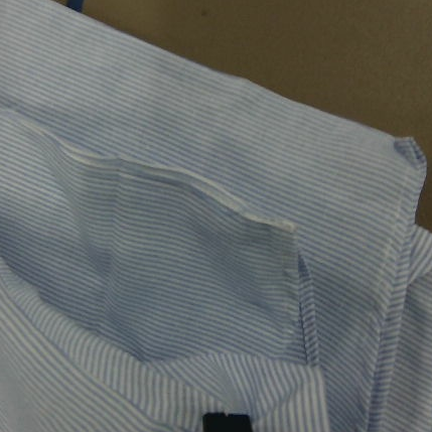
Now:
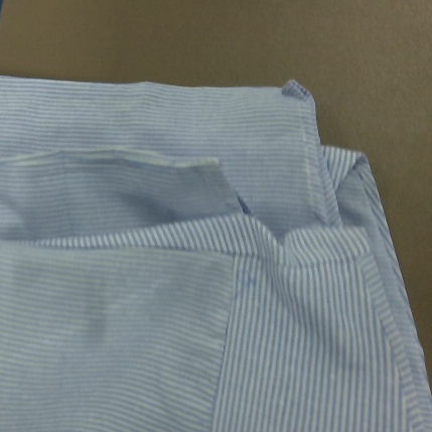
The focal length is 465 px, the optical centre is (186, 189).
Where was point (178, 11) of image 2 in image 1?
out of view
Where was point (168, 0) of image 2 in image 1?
out of view
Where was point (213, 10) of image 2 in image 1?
out of view
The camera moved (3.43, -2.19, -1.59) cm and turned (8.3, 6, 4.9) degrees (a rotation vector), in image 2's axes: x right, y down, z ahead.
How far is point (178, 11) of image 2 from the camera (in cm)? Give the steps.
Match in image 1: out of view, so can't triangulate
Depth by eye ~ 26.8 cm
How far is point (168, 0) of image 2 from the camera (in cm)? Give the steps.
Match in image 1: out of view, so can't triangulate
Depth by eye ~ 27.0 cm
